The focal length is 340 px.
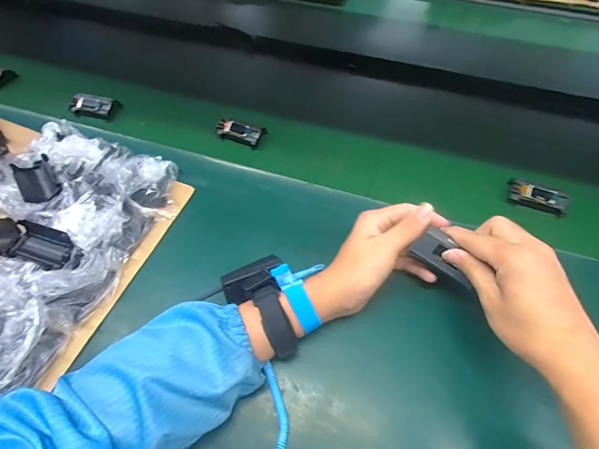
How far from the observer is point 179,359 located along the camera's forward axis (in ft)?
0.995

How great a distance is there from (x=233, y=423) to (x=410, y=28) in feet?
3.080

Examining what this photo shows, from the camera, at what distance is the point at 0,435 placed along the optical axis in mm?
263

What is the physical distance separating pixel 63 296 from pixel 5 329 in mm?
56

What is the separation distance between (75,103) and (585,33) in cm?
106.0

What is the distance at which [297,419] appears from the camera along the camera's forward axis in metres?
0.341

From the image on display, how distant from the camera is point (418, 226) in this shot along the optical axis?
0.346m

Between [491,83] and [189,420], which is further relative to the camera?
[491,83]

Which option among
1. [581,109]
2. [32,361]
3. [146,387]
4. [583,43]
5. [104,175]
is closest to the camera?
[146,387]

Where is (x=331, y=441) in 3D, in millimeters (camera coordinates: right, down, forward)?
(31, 211, 335)

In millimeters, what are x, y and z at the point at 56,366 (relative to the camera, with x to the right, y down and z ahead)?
(-259, 151, 367)

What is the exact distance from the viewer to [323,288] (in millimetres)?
347

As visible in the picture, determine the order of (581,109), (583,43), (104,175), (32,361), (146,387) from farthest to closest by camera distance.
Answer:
(581,109), (583,43), (104,175), (32,361), (146,387)

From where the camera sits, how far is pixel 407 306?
40.5 cm

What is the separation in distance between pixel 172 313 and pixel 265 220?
0.592 feet

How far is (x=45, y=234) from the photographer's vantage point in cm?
42.8

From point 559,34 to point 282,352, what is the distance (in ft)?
3.112

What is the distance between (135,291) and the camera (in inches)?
16.48

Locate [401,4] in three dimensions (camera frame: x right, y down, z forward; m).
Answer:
(0.245, -0.531, 0.830)

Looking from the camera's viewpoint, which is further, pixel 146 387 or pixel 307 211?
pixel 307 211

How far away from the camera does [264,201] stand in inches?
18.86

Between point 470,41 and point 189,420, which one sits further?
point 470,41

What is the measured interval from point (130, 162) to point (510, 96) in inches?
37.62
